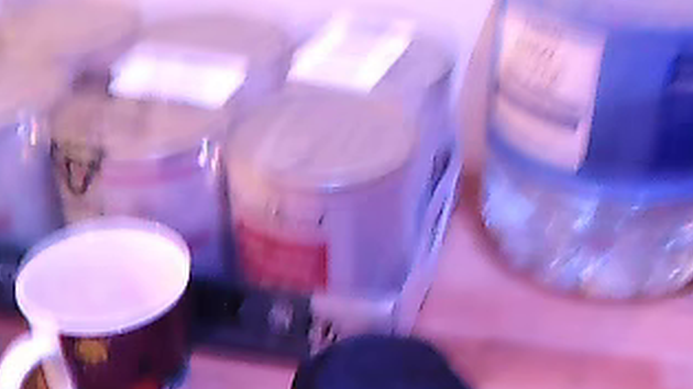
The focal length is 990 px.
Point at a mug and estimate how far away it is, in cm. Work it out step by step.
Location: (100, 289)
Opposite edges: (30, 328), (189, 331)
Apparent size = sqrt((189 - 30)^2 + (331 - 328)^2) = 159 px
Real size ≈ 7.4 cm
Distance from the camera = focal length * real size / apparent size = 990 * 7.4 / 159 = 46.1 cm
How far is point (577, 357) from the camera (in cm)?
54.7
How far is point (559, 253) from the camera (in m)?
0.57
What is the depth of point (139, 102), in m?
0.55
